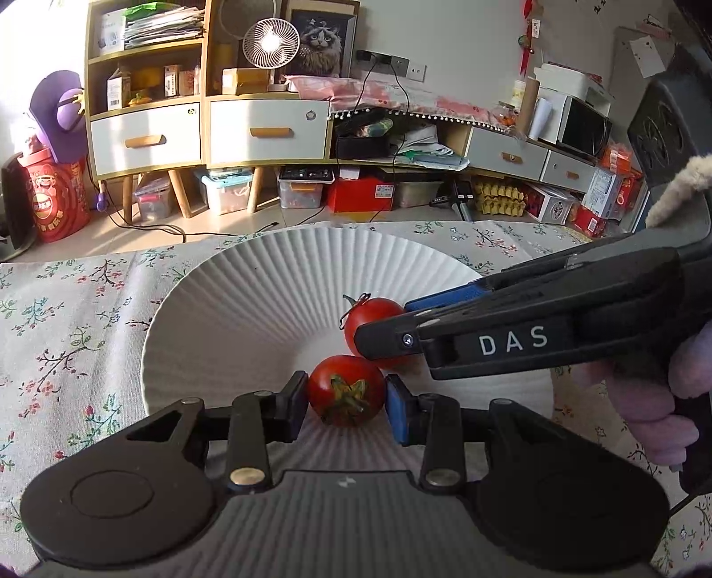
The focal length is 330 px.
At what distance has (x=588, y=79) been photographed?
0.910 metres

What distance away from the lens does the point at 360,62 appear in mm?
1006

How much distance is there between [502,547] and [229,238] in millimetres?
305

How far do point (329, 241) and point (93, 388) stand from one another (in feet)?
0.611

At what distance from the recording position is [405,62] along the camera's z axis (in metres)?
1.058

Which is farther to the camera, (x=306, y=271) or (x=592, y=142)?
(x=592, y=142)

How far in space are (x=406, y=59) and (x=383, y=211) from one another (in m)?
0.665

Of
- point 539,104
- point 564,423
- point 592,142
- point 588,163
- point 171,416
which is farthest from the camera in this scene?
point 588,163

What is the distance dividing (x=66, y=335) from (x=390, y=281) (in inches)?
9.40

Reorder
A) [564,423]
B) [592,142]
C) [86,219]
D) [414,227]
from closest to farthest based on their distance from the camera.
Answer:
1. [564,423]
2. [414,227]
3. [86,219]
4. [592,142]

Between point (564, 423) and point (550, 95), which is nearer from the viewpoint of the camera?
point (564, 423)

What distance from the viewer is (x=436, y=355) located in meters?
0.095

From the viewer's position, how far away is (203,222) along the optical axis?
98.8cm

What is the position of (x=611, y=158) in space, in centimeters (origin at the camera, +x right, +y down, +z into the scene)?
(141.2, -77.8, 120.8)

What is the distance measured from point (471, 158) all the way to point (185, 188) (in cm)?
103.5

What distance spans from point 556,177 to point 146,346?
5.618 ft

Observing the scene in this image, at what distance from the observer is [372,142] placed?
0.979 metres

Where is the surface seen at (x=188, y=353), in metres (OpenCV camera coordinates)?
(-0.076, 0.024, 0.147)

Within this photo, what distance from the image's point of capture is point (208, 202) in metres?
1.036

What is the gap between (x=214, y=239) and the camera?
0.289 meters

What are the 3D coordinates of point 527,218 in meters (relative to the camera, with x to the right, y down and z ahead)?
(0.878, -0.418, 1.390)

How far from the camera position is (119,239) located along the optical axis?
2.826 ft

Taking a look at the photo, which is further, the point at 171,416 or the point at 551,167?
the point at 551,167
